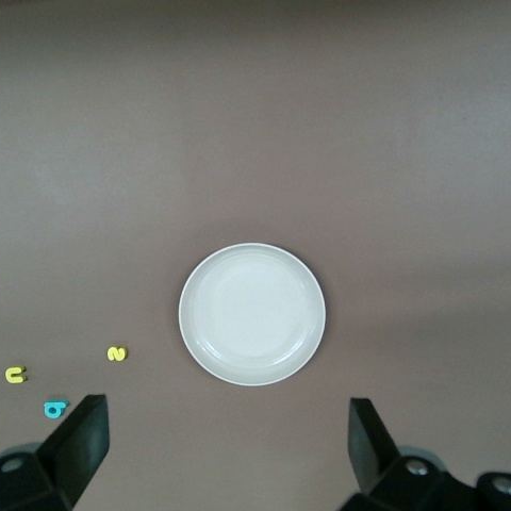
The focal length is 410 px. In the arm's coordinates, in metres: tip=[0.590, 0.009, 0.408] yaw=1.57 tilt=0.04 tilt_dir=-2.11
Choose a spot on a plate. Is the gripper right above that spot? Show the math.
Plate: at (252, 303)
Spot straight below the gripper: (258, 272)
Gap right in the image ≈ -0.009 m
Gap up in the image ≈ -0.045 m
Image right, in the arm's axes = (cos(yaw), sin(yaw)) = (cos(1.57), sin(1.57)) = (0.001, 1.000)
Image up, in the arm's axes = (-sin(yaw), cos(yaw)) = (-1.000, 0.001)
Move = gap right · image right + gap up · image up = -0.009 · (0.001, 1.000) + (-0.045) · (-1.000, 0.001) = (0.045, -0.009) m
Target = tip + move = (0.590, 0.009) + (0.045, -0.009) = (0.635, 0.000) m
Distance to move = √(0.045² + (-0.009)²) = 0.046 m
Lined up (within 0.02 m)? 0.046 ≥ 0.02, so no
